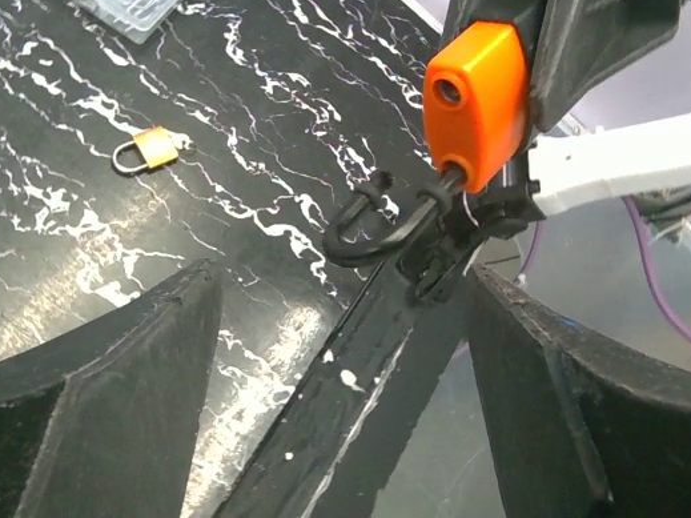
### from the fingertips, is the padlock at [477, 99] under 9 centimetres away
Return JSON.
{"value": true}

